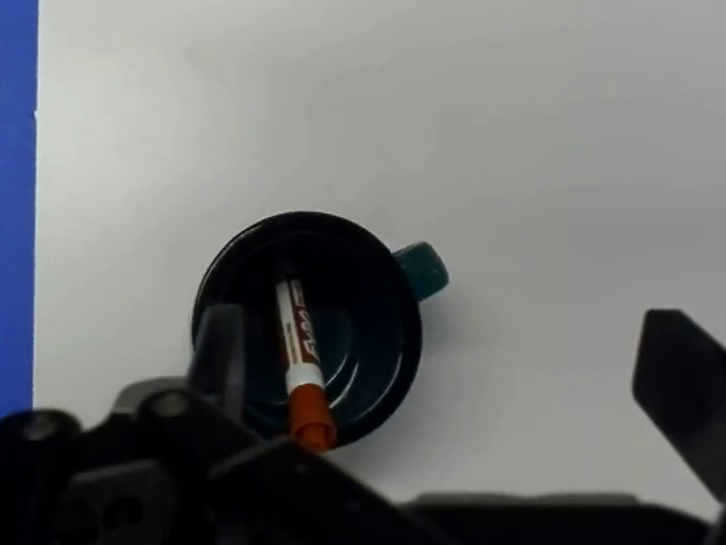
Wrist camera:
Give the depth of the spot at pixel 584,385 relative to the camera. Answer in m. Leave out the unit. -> 0.459
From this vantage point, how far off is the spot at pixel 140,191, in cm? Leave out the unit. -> 39.6
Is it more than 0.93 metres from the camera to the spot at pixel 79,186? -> No.
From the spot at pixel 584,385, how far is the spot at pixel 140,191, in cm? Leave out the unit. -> 28.6
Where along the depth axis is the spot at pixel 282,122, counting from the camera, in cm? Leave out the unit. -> 42.3
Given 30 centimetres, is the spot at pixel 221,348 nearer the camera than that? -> Yes.
